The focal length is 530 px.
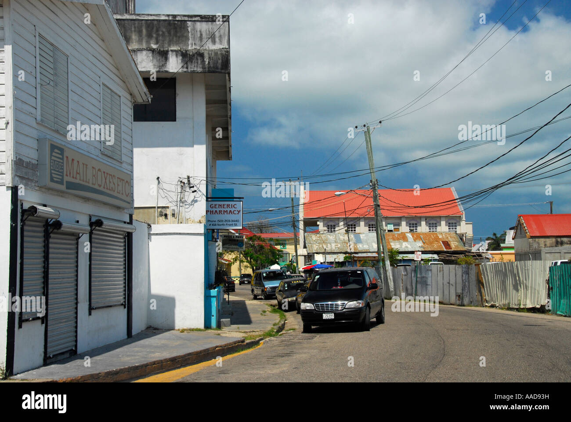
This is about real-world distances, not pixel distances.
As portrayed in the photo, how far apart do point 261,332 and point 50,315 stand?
24.7 feet

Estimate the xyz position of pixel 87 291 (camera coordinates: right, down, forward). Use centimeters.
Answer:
(-409, 166, 1086)

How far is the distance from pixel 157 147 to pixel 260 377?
10.9 metres

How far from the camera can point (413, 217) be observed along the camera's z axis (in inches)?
2746

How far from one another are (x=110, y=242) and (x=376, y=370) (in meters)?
7.05

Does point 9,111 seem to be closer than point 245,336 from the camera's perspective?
Yes

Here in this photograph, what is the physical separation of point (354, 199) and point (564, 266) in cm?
5062

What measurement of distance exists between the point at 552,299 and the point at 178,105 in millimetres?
15473

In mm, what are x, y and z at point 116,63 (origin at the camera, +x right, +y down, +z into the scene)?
(-4142, -3614, 12930)

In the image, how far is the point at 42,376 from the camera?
7.93 metres

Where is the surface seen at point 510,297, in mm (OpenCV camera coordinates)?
(9848, 3776, 23062)

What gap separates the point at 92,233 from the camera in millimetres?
11289

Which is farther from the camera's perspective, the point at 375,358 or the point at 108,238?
the point at 108,238

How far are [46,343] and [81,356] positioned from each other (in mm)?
1110

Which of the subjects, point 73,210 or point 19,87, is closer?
point 19,87

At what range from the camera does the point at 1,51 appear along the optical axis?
8242 mm

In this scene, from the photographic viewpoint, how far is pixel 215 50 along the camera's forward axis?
1677 cm

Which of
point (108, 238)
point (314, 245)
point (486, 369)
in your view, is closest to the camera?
point (486, 369)

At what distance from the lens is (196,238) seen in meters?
15.4

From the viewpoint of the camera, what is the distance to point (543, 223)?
4838 centimetres

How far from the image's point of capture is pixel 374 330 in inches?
578

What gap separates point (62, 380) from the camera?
7660mm

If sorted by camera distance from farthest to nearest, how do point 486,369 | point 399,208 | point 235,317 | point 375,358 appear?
point 399,208
point 235,317
point 375,358
point 486,369
